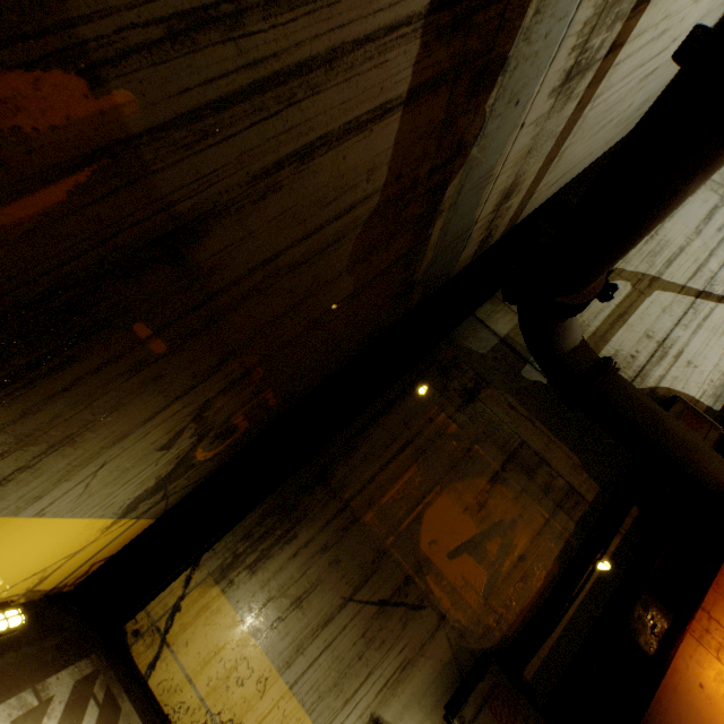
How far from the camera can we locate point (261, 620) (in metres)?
3.20

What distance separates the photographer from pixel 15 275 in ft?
3.41

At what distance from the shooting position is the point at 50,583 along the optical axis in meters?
2.64

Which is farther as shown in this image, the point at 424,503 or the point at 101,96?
the point at 424,503

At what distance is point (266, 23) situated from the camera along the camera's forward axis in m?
1.04

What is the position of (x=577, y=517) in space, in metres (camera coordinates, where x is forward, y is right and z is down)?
(3.73, 2.22, 1.60)

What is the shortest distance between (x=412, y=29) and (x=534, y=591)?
427cm

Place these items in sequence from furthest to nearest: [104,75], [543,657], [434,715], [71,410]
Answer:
[543,657], [434,715], [71,410], [104,75]

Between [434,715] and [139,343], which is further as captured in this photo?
[434,715]

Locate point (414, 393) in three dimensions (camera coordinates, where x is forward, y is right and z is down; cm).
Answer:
(416, 60, 36)

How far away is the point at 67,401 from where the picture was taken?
4.97 ft

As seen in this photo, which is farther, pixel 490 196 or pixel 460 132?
pixel 490 196

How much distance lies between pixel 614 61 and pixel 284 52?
370 centimetres

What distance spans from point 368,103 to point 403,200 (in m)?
0.83

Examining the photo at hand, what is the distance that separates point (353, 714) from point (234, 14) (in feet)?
14.2

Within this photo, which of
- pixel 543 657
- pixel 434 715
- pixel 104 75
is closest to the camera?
pixel 104 75

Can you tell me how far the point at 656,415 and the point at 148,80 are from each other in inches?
169

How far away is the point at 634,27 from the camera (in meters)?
2.99

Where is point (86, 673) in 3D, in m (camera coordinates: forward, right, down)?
(2.54, -1.94, 2.19)

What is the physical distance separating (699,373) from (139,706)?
664 cm

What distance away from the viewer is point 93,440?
1.82m

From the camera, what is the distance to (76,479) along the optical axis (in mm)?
1955

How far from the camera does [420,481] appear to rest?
12.4 ft
